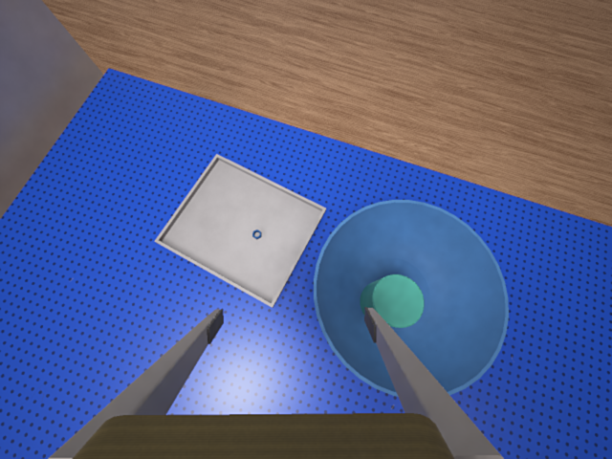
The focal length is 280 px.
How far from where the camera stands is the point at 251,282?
31.1 cm

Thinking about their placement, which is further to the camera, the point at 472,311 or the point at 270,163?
the point at 270,163

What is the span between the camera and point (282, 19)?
1254 mm

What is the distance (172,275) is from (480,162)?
1.146m

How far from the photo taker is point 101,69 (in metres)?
1.163

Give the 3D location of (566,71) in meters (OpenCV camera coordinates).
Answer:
(1.115, -0.677, 1.187)

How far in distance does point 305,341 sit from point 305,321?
0.020 meters

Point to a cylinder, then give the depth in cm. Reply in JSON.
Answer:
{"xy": [394, 300], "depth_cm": 24.8}

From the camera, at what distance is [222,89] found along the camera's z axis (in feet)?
3.742

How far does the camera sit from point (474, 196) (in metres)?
0.348

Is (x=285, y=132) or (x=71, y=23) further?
(x=71, y=23)

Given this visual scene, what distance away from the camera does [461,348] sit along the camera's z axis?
0.270 meters

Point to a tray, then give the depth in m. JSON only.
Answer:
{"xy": [230, 225], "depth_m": 0.330}

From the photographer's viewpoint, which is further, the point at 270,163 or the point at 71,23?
the point at 71,23

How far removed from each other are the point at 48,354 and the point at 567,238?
59.8 cm

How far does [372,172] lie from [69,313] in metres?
0.384

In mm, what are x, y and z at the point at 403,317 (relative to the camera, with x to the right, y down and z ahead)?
(85, 78, 244)

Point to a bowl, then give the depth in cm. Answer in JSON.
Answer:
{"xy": [445, 280], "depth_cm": 30.7}

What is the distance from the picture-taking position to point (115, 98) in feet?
1.258

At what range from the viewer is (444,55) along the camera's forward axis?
1.204 meters
